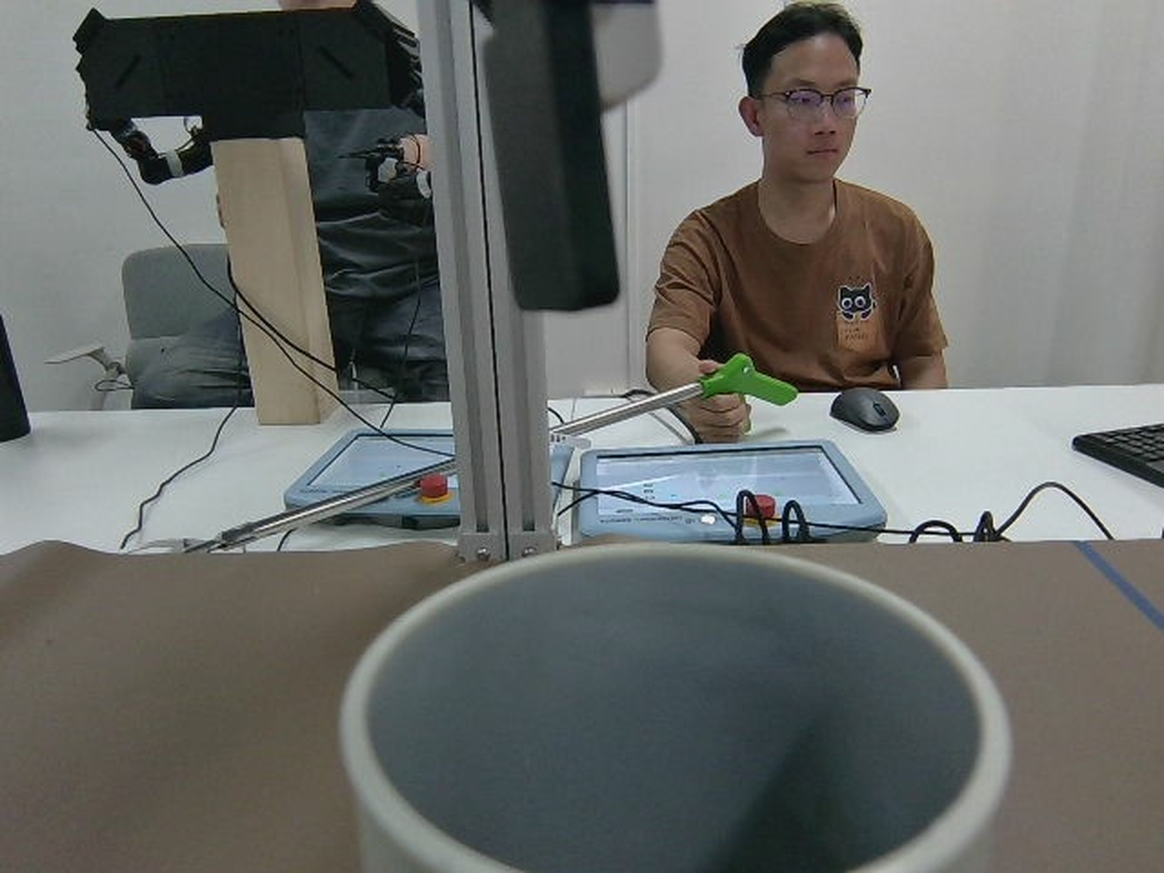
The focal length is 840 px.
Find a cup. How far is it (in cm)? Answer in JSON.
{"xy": [595, 708], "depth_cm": 15.0}
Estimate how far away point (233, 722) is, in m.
0.442
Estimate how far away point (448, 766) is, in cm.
13.3
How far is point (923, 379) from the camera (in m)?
1.511
